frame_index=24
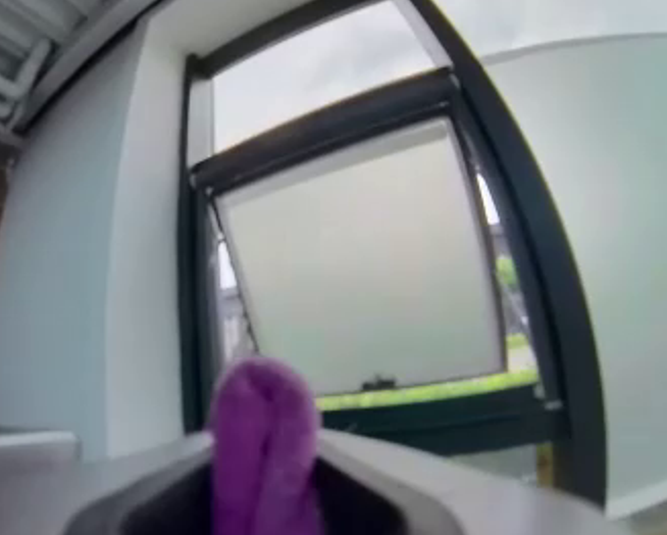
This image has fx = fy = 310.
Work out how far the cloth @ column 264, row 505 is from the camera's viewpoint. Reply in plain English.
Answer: The estimated depth of the cloth @ column 264, row 505 from the camera is 0.073 m.
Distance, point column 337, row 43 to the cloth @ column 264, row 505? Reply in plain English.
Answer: Point column 337, row 43 and the cloth @ column 264, row 505 are 1.287 m apart.
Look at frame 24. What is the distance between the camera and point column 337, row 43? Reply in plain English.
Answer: Along the camera's viewing axis, point column 337, row 43 is 1.010 m out.
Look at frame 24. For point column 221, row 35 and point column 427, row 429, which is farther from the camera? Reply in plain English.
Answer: Of point column 221, row 35 and point column 427, row 429, the one with the larger depth is point column 221, row 35.
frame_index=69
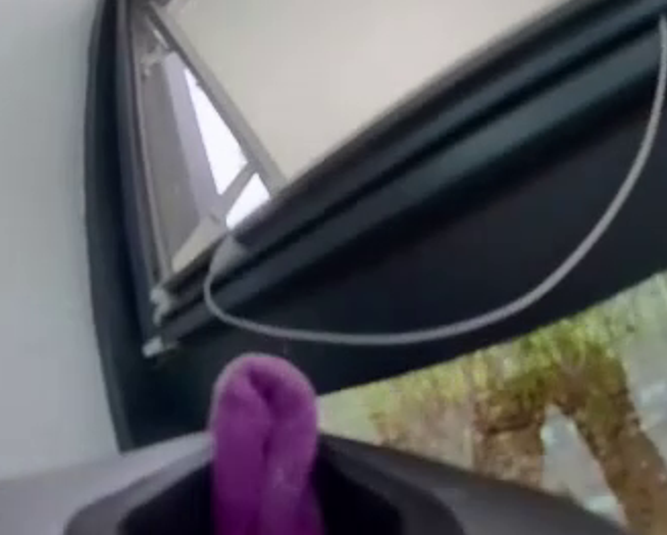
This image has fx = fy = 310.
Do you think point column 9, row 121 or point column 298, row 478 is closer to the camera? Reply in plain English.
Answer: Comparing point column 9, row 121 with point column 298, row 478, the nearer to the camera is point column 298, row 478.
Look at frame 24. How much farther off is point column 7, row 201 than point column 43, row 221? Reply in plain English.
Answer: Point column 7, row 201 is farther from the camera than point column 43, row 221 by 0.228 m.
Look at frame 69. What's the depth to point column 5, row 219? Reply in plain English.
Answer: The camera is separated from point column 5, row 219 by 0.207 m.
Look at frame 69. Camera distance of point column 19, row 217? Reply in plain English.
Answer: In camera coordinates, point column 19, row 217 has a depth of 0.223 m.
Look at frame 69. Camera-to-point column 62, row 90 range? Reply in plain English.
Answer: From the lens, point column 62, row 90 is about 0.324 m away.
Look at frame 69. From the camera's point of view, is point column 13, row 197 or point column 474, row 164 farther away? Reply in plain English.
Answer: Of point column 474, row 164 and point column 13, row 197, the more distant from the viewpoint is point column 13, row 197.
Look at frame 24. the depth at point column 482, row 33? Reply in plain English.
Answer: Seen from the camera, point column 482, row 33 lies at a depth of 0.834 m.
